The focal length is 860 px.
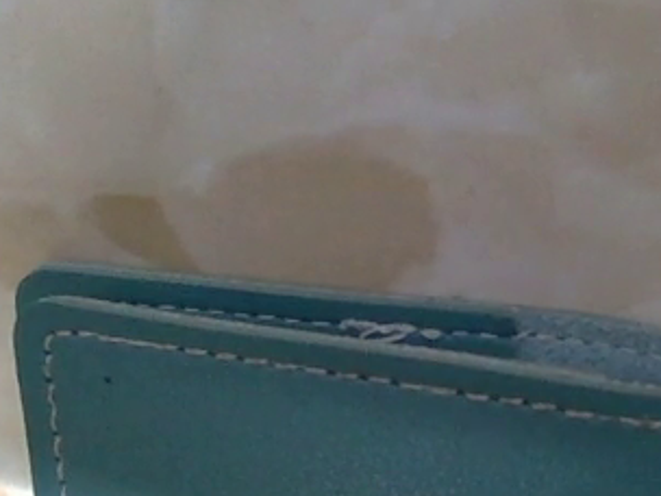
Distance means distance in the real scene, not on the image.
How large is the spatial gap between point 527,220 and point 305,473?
3.4 cm

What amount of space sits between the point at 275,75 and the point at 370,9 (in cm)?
1.2

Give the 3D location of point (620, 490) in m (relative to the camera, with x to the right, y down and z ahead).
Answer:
(0.026, 0.021, 0.071)

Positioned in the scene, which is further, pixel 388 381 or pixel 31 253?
pixel 31 253

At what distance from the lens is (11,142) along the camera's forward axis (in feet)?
0.34

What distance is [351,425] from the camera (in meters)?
0.08

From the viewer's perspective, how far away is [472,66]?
3.37 inches

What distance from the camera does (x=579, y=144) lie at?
84 millimetres

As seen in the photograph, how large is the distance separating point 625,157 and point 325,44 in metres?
0.03

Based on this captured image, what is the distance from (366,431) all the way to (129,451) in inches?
1.01

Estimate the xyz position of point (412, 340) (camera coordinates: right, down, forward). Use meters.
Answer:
(0.008, 0.009, 0.087)

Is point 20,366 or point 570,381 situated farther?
point 20,366

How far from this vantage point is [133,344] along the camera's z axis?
0.281 ft

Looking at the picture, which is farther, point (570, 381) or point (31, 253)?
point (31, 253)

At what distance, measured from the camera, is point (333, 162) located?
93 millimetres

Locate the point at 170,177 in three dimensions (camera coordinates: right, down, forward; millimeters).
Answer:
(-17, -7, 99)

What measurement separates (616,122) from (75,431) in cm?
6.3

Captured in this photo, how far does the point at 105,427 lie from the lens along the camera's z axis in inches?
3.50

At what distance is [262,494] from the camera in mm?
84

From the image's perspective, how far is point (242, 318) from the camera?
0.298 feet
